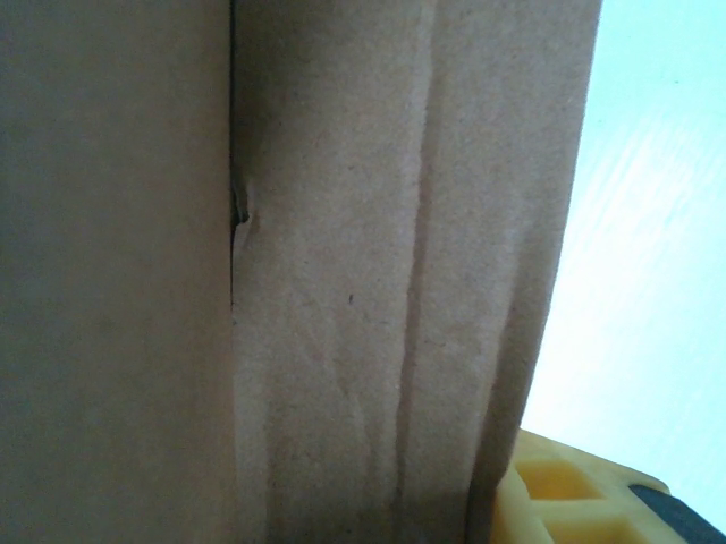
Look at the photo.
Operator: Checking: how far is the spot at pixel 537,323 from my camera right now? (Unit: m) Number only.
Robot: 0.063
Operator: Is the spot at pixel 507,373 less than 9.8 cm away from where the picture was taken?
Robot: Yes
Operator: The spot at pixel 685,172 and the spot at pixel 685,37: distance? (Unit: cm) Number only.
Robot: 4.3
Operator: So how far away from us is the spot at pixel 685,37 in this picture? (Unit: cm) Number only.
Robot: 14.3
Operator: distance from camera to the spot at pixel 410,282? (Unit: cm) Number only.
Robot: 6.1
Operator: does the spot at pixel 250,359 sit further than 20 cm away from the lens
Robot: No
